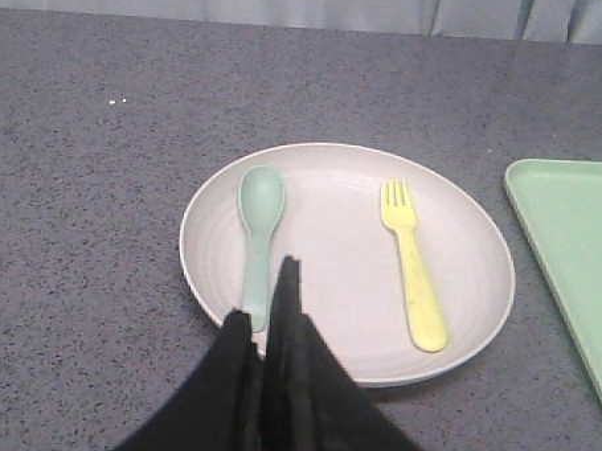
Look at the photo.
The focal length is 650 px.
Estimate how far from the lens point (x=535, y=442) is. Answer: Approximately 37.7 centimeters
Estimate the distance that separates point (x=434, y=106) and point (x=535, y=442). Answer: Approximately 35.4 centimeters
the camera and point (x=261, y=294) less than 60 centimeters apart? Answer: Yes
